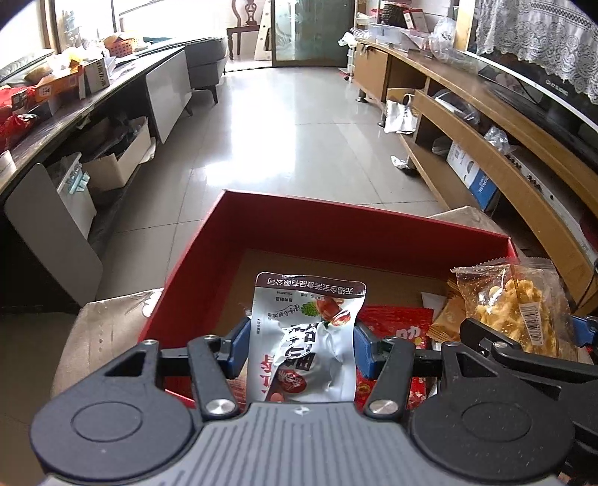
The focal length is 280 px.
Between the orange packet at (x=446, y=318) and the spot at pixel (x=275, y=305), the greater distance from the camera belongs to the orange packet at (x=446, y=318).
The silver snack pouch at (x=307, y=332) and the red packet at (x=395, y=325) differ in depth, and the closer of them is the silver snack pouch.
The camera depth at the open red box at (x=283, y=221) is 24.5 cm.
Weighing the spot at pixel (x=198, y=162) against the spot at pixel (x=326, y=360) for camera distance, the nearer is the spot at pixel (x=326, y=360).
